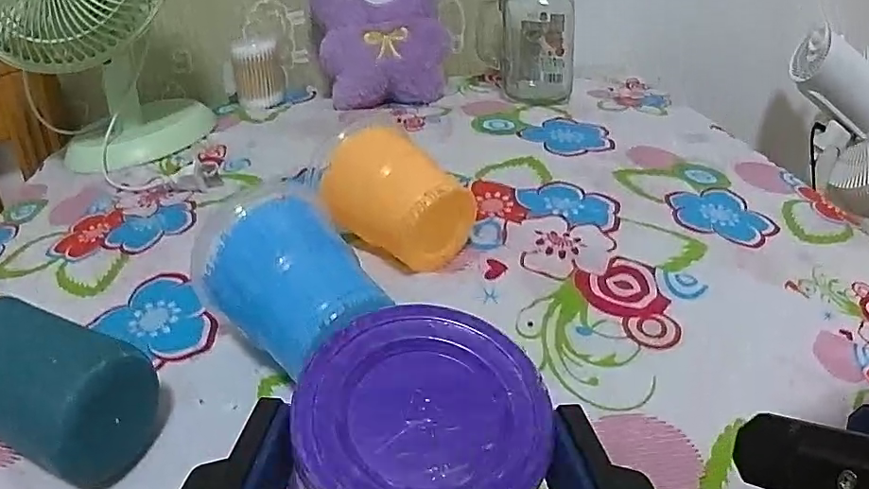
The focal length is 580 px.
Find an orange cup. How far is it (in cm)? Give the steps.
Position in the image: (385, 192)
Endpoints: (333, 145), (455, 255)
Size in pixels = √((455 - 333)² + (255 - 145)²) = 164 px
Actual size ≈ 9.3 cm
Depth = focal length · actual size / size in pixels = 580 · 9.3 / 164 = 32.9 cm
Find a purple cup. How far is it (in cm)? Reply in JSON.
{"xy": [421, 413], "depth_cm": 11.3}
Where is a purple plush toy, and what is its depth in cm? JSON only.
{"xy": [385, 46], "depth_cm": 56.3}
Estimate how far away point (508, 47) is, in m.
0.563
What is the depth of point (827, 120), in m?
0.654
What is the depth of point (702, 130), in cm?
51.1
